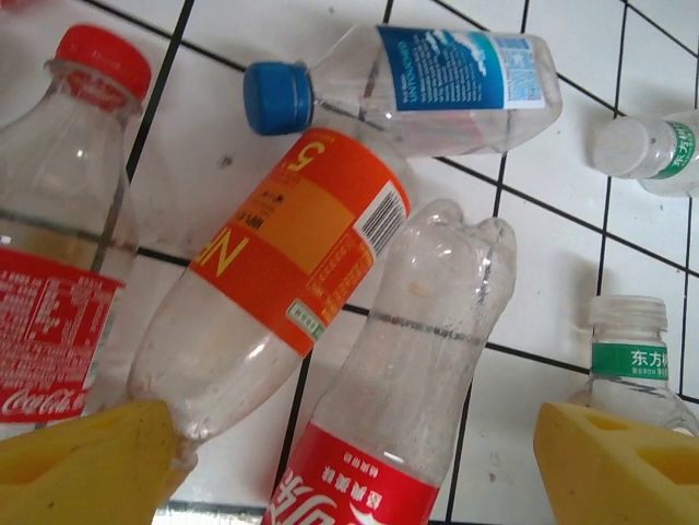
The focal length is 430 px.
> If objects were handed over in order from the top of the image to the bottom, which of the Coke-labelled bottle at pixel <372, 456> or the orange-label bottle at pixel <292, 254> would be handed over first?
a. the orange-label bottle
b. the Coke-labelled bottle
a.
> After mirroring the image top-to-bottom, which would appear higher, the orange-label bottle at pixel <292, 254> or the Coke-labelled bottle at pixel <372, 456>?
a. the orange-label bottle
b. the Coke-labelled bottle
b.
